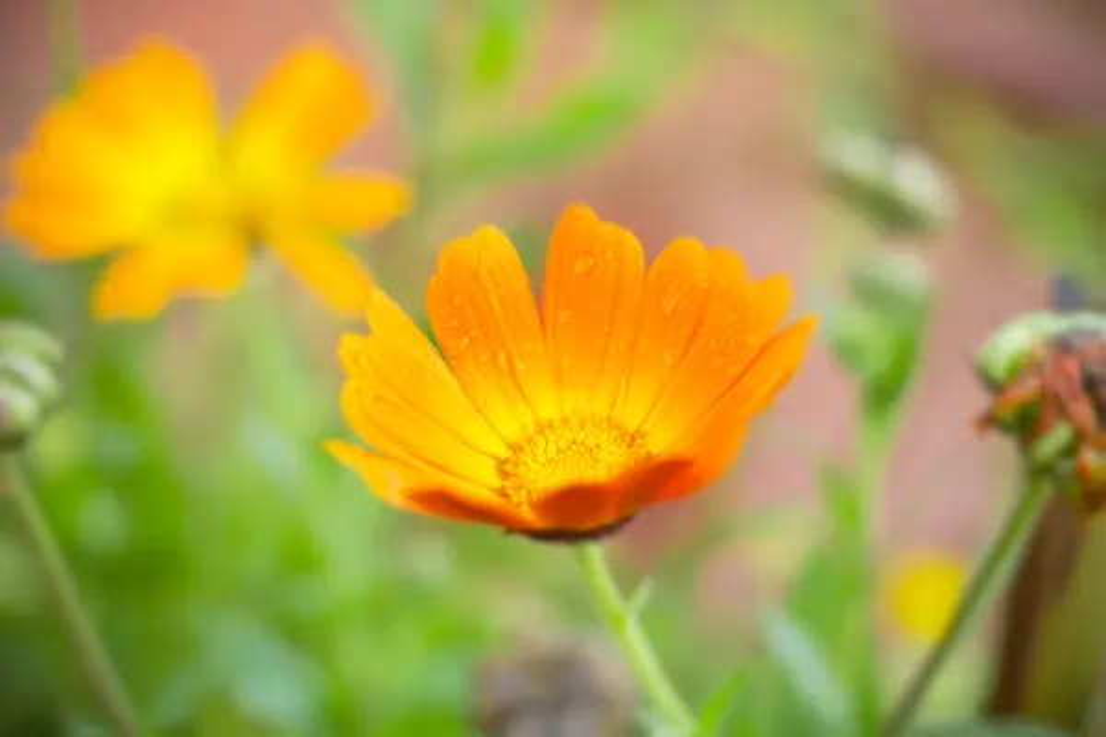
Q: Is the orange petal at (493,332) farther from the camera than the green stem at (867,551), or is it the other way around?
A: green stem
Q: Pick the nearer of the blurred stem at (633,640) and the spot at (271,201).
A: blurred stem at (633,640)
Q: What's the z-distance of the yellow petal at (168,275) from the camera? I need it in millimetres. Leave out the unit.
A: 289
